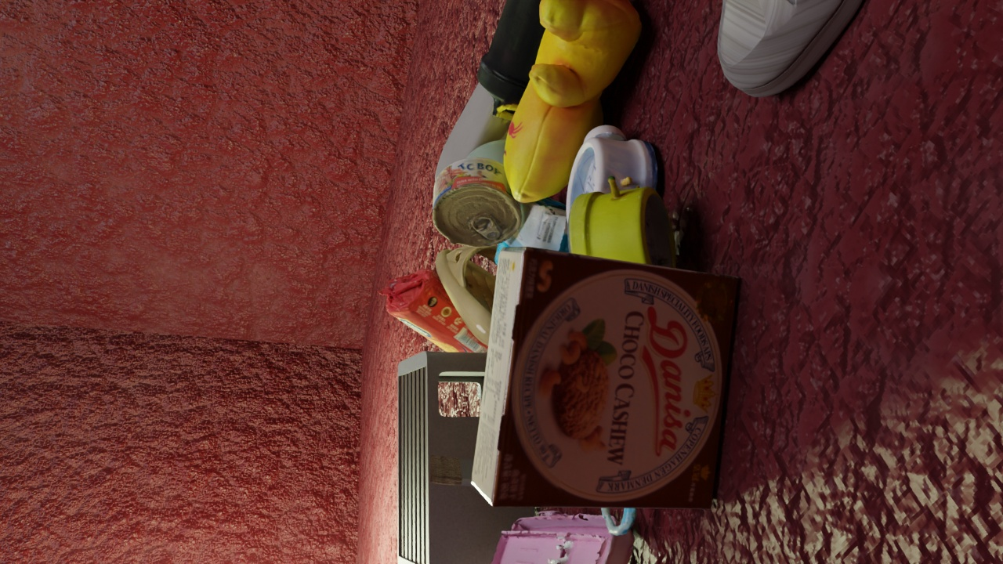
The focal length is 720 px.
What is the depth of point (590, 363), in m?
0.406
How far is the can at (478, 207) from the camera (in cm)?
69.8
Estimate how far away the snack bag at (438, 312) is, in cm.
92.7
